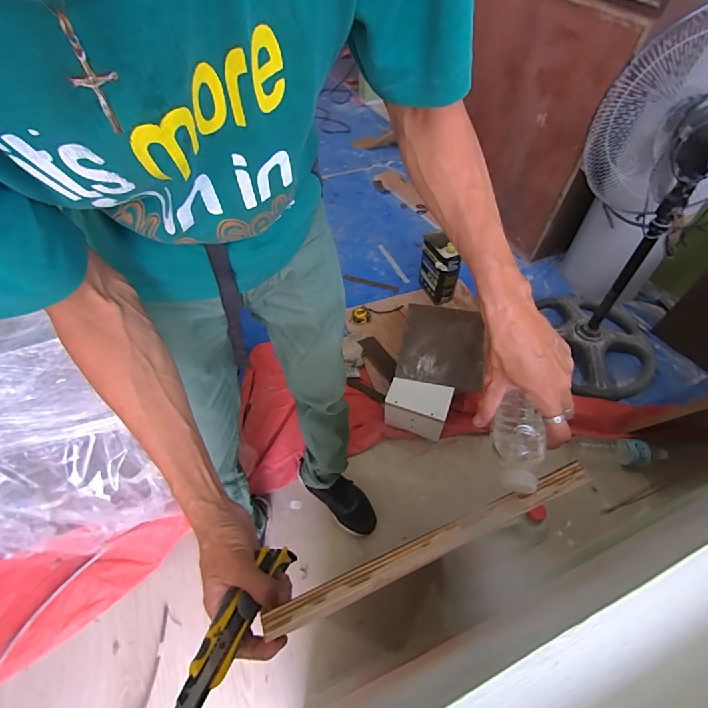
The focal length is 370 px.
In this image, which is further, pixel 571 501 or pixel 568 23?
pixel 568 23

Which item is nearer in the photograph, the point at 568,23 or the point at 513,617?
the point at 513,617

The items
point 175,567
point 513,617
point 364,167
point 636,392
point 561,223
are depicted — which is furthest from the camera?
point 364,167

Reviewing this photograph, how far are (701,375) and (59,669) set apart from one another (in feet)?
6.844

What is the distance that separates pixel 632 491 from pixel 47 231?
1408 mm

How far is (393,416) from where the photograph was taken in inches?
45.46

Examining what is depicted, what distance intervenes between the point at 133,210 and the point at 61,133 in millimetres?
159

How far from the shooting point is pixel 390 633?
0.909 meters

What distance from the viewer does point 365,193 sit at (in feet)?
7.095

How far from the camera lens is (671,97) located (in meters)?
1.039

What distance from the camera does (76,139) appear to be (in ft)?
0.692

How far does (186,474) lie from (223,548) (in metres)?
0.080

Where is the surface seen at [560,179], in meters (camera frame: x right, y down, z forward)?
(0.783, -0.664, 1.416)

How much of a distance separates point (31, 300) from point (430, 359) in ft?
3.282

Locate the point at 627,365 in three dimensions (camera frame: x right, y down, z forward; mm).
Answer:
(996, 40, 1362)

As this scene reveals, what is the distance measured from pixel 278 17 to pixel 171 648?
1.201 m

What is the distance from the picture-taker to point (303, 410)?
840 millimetres

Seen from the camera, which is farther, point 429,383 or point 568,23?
point 568,23

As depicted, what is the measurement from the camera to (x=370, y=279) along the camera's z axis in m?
1.661

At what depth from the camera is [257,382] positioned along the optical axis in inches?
51.22

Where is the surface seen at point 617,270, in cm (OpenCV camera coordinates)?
(94.3, -29.9, 133.4)

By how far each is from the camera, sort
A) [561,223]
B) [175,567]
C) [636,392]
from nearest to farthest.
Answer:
1. [175,567]
2. [636,392]
3. [561,223]

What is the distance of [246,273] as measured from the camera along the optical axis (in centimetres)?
47.0
